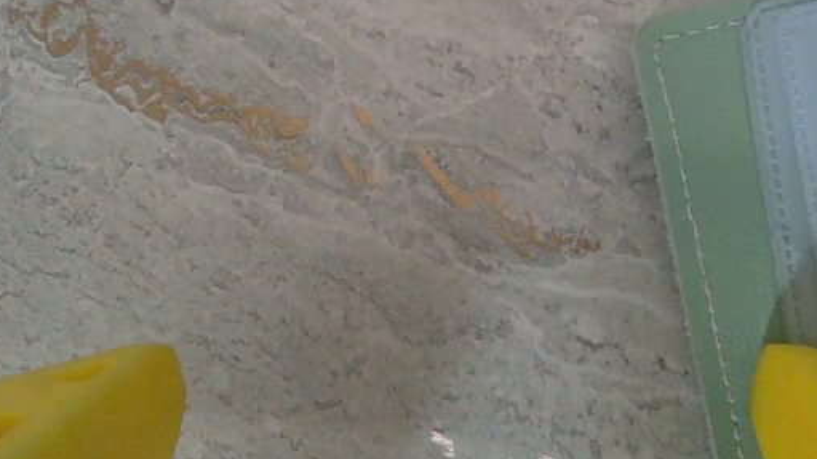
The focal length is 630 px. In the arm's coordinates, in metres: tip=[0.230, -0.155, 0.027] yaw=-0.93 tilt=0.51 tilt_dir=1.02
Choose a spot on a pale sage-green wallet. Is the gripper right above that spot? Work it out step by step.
Pale sage-green wallet: pixel (803, 107)
Spot straight below the gripper: (483, 352)
Offset right in the picture ≈ 0.048 m
Offset up in the picture ≈ 0.040 m
Picture right, in the arm's axes = (cos(yaw), sin(yaw)) = (cos(-0.93), sin(-0.93)) = (0.598, -0.802)
Picture up, in the arm's axes = (-sin(yaw), cos(yaw)) = (0.802, 0.598)
Move = offset right · picture right + offset up · picture up = 0.048 · (0.598, -0.802) + 0.040 · (0.802, 0.598) = (0.061, -0.015) m
Target = tip + move = (0.230, -0.155) + (0.061, -0.015) = (0.291, -0.170) m
Distance to move = √(0.061² + (-0.015)²) = 0.063 m
Lined up (within 0.02 m)? 0.063 ≥ 0.02, so no
